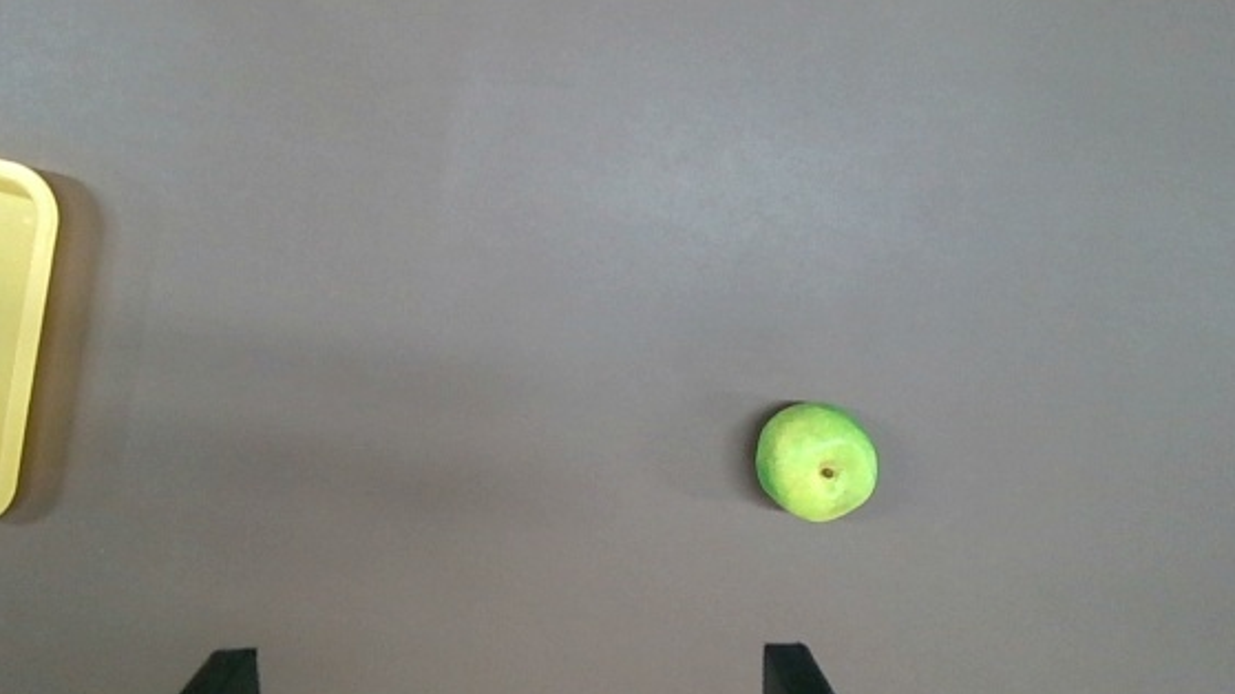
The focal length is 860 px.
required jaw opening for the apple (m) ... 0.079
depth at the apple (m) ... 0.572
